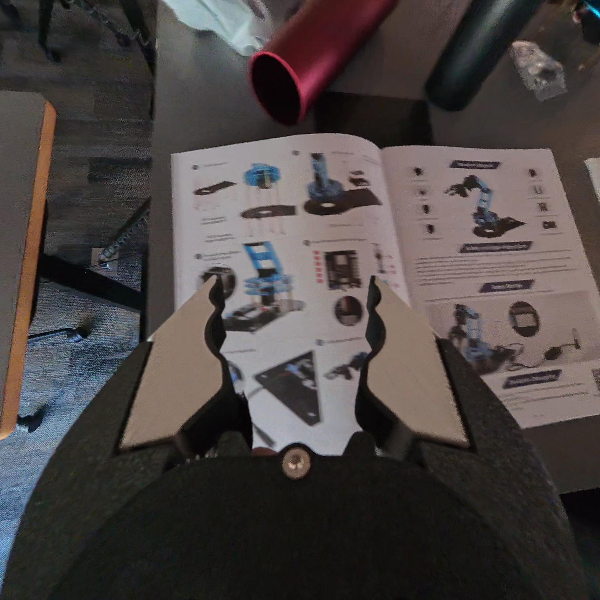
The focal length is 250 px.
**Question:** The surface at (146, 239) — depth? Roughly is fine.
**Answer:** Roughly 1.28m.

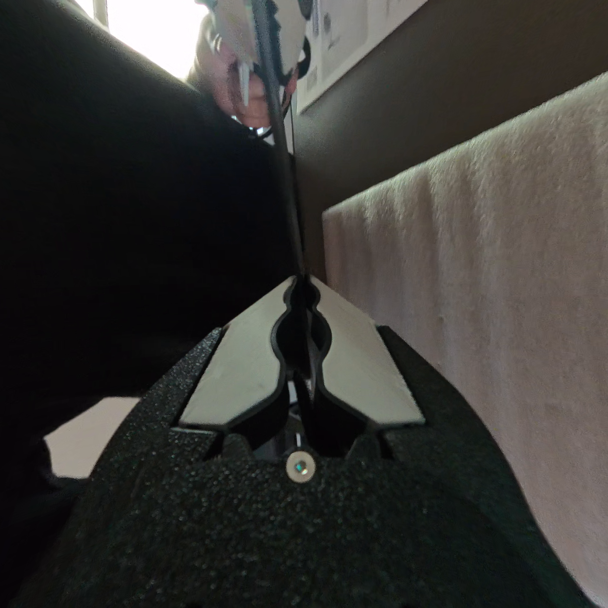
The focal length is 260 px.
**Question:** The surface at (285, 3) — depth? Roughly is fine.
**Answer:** Roughly 0.18m.

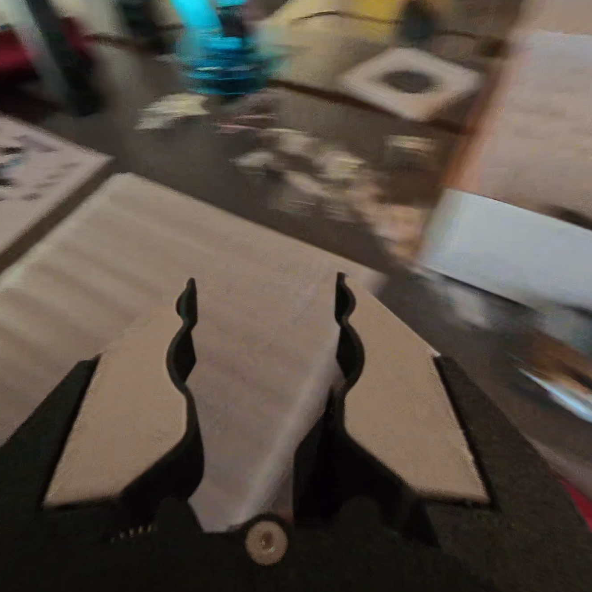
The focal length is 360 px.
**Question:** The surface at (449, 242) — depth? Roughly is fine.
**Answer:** Roughly 0.30m.

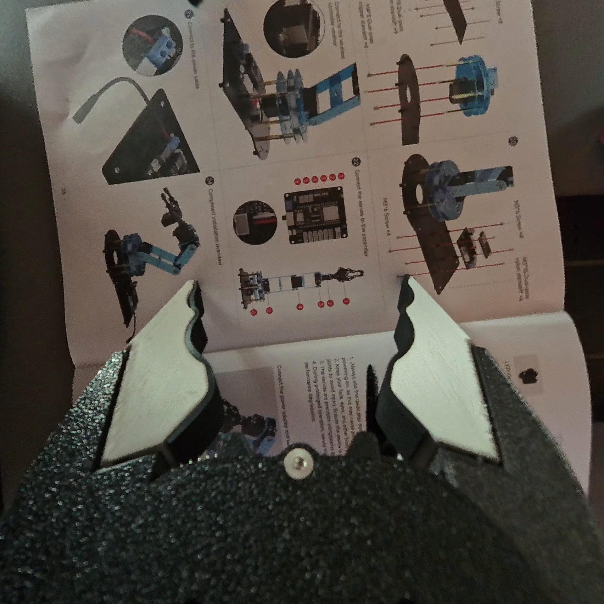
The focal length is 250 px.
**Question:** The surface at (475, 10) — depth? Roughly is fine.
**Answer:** Roughly 0.14m.

